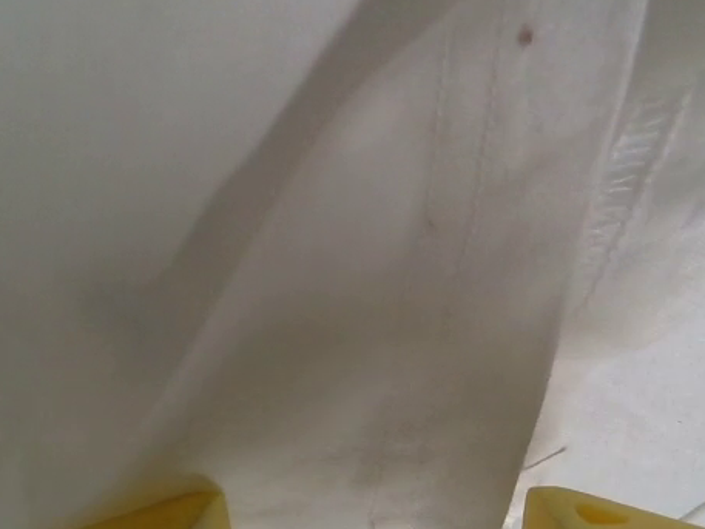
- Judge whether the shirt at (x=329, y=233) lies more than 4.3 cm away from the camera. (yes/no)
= Yes
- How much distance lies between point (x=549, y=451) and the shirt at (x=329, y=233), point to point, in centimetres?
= 6.6
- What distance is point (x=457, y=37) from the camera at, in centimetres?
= 9.1
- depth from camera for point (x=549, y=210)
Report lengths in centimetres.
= 10.3
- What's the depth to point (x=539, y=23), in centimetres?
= 9.2
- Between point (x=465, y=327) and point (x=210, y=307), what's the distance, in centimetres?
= 4.5
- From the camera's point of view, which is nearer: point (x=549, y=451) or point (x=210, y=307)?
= point (x=210, y=307)
